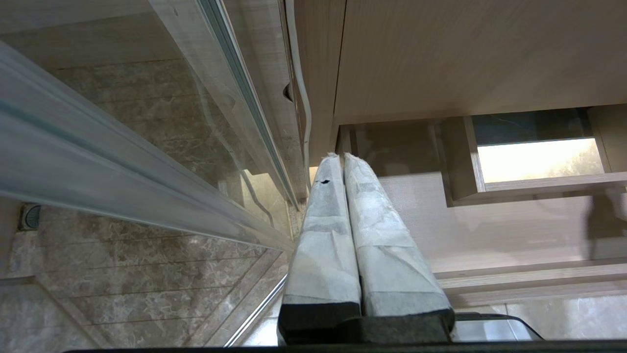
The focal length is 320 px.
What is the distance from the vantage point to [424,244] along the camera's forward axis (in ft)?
2.35

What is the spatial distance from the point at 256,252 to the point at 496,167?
0.68m

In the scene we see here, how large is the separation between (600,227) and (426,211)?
16.02 inches

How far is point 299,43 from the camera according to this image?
1.090 feet

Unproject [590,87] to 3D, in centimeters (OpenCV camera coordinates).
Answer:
(43.7, -14.5, 49.6)

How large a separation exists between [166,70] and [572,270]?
120.5 centimetres

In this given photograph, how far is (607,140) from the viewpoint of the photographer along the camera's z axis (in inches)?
28.67

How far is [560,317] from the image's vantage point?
0.92 metres

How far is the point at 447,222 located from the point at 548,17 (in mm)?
487

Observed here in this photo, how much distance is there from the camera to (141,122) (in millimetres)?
1016

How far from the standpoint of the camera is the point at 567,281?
55.6 cm

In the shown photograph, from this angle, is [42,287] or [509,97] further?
[42,287]

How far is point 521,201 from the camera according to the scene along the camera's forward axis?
2.425 feet

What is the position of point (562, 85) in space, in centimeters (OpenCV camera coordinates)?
(38.3, -14.4, 48.3)

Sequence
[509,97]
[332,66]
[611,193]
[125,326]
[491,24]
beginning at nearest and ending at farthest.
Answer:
[491,24]
[332,66]
[509,97]
[611,193]
[125,326]

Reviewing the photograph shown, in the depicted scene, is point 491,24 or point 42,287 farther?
point 42,287

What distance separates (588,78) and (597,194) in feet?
1.43

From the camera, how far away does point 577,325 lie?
91.2 cm

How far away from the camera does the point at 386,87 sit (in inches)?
17.42

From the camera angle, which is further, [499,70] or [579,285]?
[579,285]

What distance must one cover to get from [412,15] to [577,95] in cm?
41.0

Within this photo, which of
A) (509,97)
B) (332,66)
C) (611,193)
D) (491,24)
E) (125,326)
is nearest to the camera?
(491,24)

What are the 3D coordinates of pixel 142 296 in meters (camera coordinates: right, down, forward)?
(-0.473, 0.327, 0.888)
